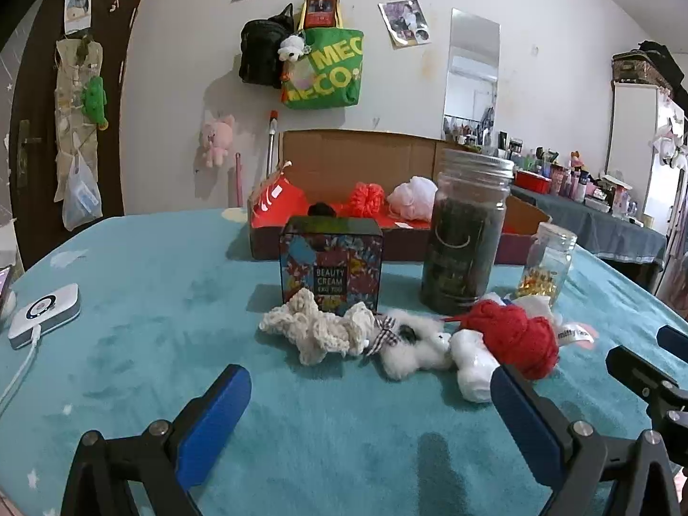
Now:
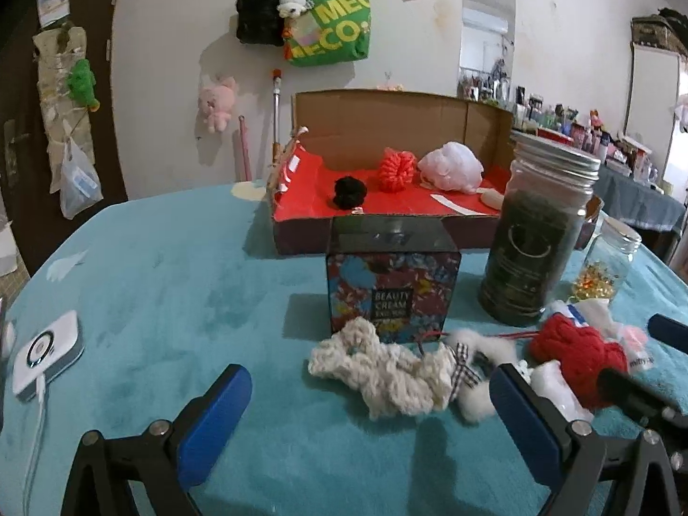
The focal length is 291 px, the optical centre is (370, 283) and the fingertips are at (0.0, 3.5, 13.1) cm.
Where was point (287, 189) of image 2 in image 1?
[267, 210]
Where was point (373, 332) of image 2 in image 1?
[311, 298]
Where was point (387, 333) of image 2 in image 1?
[329, 309]
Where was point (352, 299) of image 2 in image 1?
[298, 274]
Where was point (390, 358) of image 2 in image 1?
[324, 318]
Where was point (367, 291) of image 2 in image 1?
[310, 267]
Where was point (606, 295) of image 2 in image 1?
[547, 293]
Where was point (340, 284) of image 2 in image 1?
[289, 260]
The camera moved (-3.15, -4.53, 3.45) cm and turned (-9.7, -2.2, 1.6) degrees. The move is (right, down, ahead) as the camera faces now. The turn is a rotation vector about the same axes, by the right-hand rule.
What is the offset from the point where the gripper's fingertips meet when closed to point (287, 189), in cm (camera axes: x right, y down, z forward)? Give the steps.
In image 1: (267, 210)
Lens distortion: small
Without the rotation = (267, 210) rotated by (9.7, 2.2, -1.6) degrees = (271, 159)
Disparity in y = 159 − 189 = -30 px
Pixels from centre = 159 − 283 = -124 px
Depth = (focal length × move down − pixels from centre × move ahead) ÷ disparity = (291 × (-4.53) − (-124) × 3.45) ÷ (-30) = (-1318.23 − (-427.8)) ÷ (-30) = -890.43 ÷ (-30) = 29.7 cm
Right of the camera ≈ -9.0 cm
Down from the camera ≈ -10.2 cm
Offset = (right, down, depth) − fingertips = (-9.0, -10.2, 29.7) − (0.0, 3.5, 13.1) = (-9.0, -13.7, 16.6) cm
Between the fingers? no
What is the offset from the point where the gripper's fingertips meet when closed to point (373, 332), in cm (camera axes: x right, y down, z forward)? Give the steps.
In image 1: (311, 298)
Lens distortion: small
Without the rotation = (311, 298) rotated by (9.7, 2.2, -1.6) degrees = (322, 250)
Disparity in y = 250 − 332 = -82 px
Pixels from centre = 250 − 283 = -33 px
Depth = (focal length × move down − pixels from centre × move ahead) ÷ disparity = (291 × (-4.53) − (-33) × 3.45) ÷ (-82) = (-1318.23 − (-113.85)) ÷ (-82) = -1204.38 ÷ (-82) = 14.7 cm
Right of the camera = (x − centre x) × depth ÷ focal length = (373 − 370) × 14.7 ÷ 291 = 0.2 cm
Down from the camera = (y − centre y) × depth ÷ focal length = (332 − 283) × 14.7 ÷ 291 = 2.5 cm
Offset = (right, down, depth) − fingertips = (0.2, 2.5, 14.7) − (0.0, 3.5, 13.1) = (0.2, -1.0, 1.6) cm
Between the fingers? no
